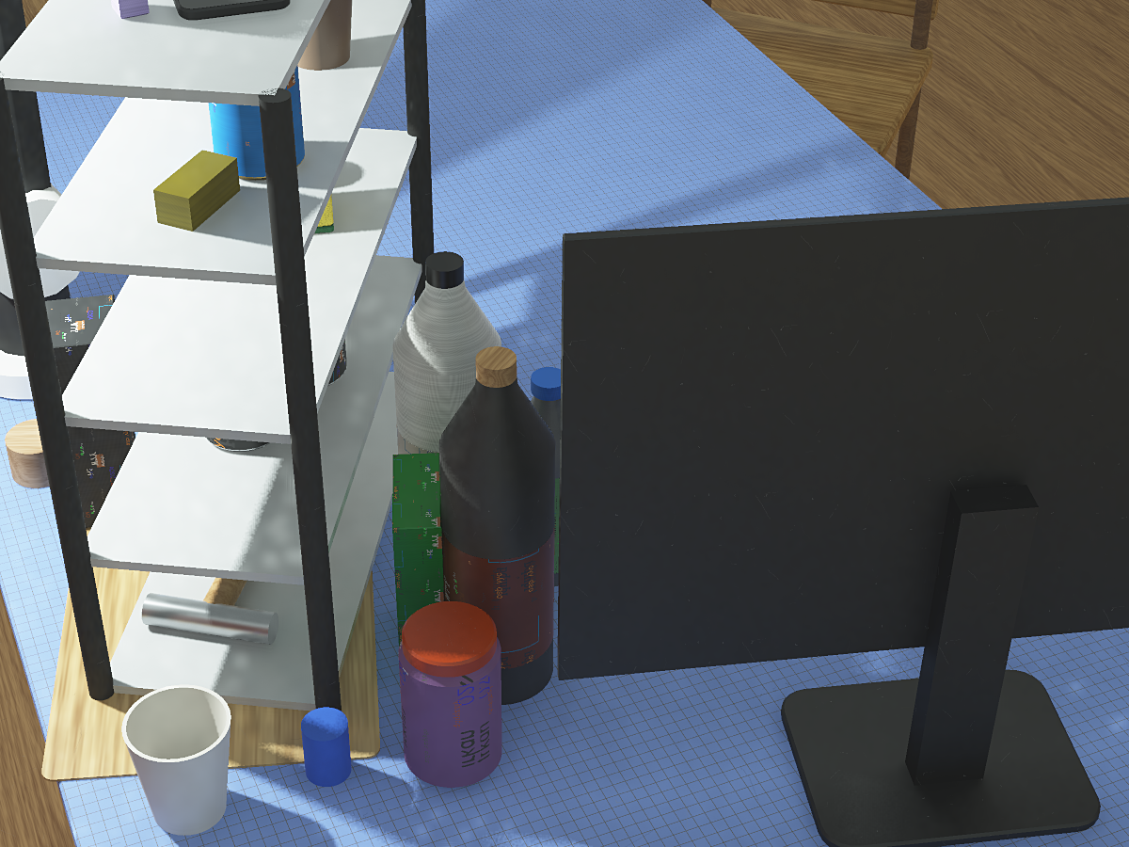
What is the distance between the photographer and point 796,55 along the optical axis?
318.1 cm

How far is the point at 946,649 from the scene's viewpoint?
1386 millimetres

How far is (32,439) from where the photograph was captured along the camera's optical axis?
175.8cm

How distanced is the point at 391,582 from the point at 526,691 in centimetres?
18.6

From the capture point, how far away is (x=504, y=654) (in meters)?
1.52

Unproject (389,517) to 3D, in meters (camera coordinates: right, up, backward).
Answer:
(-0.159, -0.085, -1.738)

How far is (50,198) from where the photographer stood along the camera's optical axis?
5.847ft

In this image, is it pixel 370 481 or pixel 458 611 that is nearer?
pixel 458 611

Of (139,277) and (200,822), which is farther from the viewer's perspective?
(139,277)

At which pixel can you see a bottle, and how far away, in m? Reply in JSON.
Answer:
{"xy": [502, 519], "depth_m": 1.433}

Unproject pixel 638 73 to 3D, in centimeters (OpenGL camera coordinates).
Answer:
(9.5, 44.9, -246.1)

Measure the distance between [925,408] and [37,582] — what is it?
0.81 m

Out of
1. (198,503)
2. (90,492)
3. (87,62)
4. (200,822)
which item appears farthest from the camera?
(90,492)

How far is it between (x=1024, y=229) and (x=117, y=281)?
1.14 m

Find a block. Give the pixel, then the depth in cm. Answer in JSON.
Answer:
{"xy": [197, 190], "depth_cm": 132.8}

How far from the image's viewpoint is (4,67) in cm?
123.7

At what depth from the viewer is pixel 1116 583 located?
140.8cm

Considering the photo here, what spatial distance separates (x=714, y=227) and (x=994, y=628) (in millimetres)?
401

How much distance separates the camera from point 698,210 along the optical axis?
2185 mm
